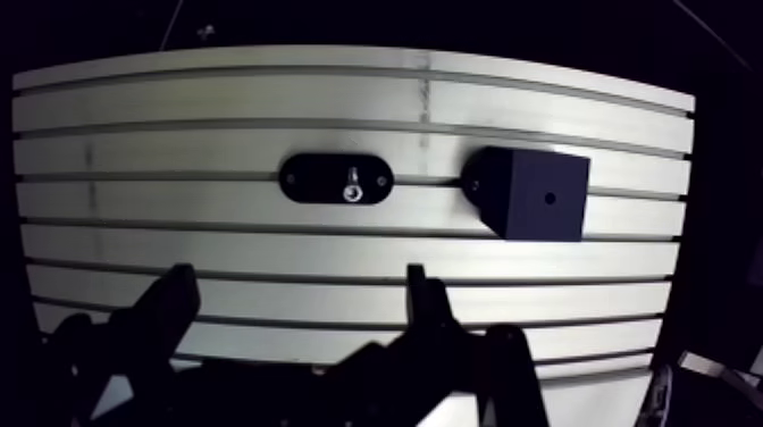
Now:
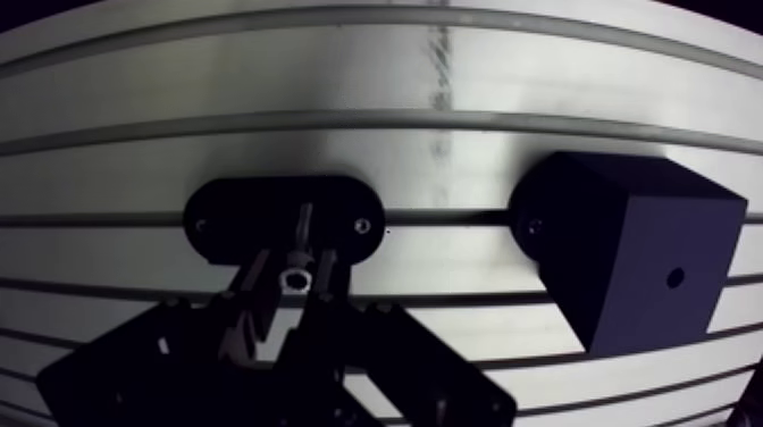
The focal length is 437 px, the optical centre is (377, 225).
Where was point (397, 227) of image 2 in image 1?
[399, 186]
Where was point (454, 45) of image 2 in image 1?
[432, 90]
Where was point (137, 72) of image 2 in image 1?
[258, 89]
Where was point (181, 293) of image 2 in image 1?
[262, 228]
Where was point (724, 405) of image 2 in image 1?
[644, 350]
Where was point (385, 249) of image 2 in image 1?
[392, 198]
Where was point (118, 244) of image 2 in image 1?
[225, 193]
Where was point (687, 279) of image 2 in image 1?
[558, 200]
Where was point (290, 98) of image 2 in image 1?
[346, 112]
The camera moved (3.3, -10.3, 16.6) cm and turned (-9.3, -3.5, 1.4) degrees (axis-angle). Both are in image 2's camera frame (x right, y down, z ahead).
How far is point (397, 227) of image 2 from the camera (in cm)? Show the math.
In image 1: (399, 186)
Lens distortion: small
With the camera's turn undone = (399, 186) rotated by (9.3, 3.5, -1.4) degrees = (425, 112)
Parallax in y = 112 - 227 = -115 px
Pixels from centre = 112 - 225 = -113 px
Depth = (focal length * move down - pixels from centre * move ahead) / parallax = (437 * (-10.3) - (-113) * 16.6) / (-115) = (-4501.1 - (-1875.8)) / (-115) = -2625.3 / (-115) = 22.8 cm
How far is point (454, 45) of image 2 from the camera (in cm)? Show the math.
In image 1: (432, 90)
Lens distortion: too large to triangulate
Depth ≈ 18.7 cm
